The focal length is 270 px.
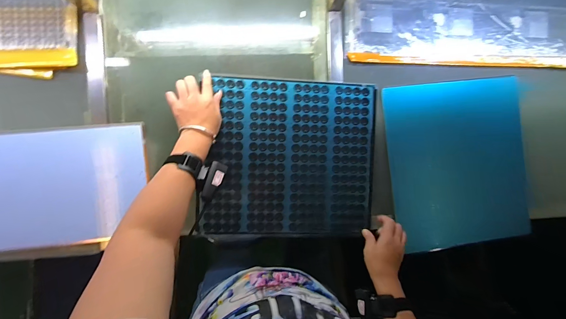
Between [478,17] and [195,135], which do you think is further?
[478,17]

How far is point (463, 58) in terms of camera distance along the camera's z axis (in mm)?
666

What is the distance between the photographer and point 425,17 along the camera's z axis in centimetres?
62.4

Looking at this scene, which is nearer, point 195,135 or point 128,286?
point 128,286

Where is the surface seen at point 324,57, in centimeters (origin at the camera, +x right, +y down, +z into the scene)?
(9.4, -23.1, 60.1)

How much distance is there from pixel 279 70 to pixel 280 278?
44.0cm

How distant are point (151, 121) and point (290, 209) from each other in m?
0.363

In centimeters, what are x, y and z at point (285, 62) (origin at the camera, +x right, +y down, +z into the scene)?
(0.6, -21.5, 59.2)

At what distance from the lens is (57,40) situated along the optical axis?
1.709ft

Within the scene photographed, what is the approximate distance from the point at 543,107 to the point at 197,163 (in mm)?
1396

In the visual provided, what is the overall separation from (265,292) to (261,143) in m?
0.297

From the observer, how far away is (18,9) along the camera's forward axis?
51.5 centimetres

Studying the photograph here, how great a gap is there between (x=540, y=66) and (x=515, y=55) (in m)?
0.077

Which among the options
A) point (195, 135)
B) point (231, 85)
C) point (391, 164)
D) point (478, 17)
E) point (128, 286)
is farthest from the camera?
point (391, 164)

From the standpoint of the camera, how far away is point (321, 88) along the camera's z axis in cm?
59.8

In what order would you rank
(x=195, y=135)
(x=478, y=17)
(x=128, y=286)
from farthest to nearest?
(x=478, y=17) → (x=195, y=135) → (x=128, y=286)

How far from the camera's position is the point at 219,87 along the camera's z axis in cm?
56.9

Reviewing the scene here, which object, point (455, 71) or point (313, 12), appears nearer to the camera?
point (313, 12)

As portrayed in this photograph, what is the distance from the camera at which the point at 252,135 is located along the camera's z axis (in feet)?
1.918

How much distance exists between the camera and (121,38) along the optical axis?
1.818 ft

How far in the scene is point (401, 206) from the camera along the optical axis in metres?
1.160

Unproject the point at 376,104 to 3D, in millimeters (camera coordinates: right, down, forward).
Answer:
(216, -127, 616)

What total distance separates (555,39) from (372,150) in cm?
56.0
